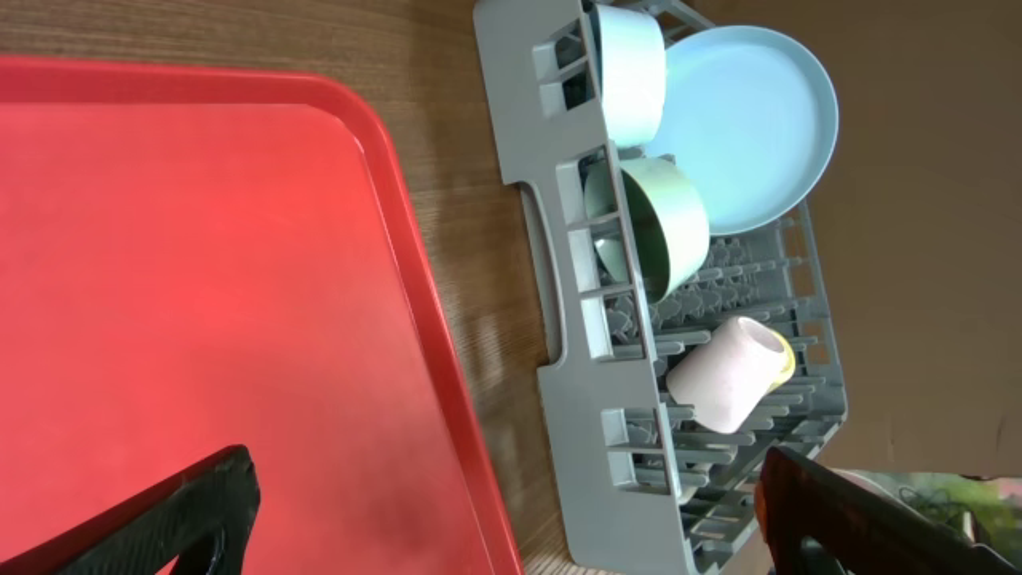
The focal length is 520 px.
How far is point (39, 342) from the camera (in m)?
0.212
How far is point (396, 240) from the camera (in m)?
0.338
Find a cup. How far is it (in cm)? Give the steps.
Position in the image: (722, 380)
Opposite edges: (701, 345), (759, 398)
Apparent size = √((759 − 701)² + (398 − 345)²) = 79 px
Actual size ≈ 6.3 cm
Distance = focal length × actual size / apparent size = 520 × 6.3 / 79 = 41.5 cm
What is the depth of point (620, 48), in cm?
36.0
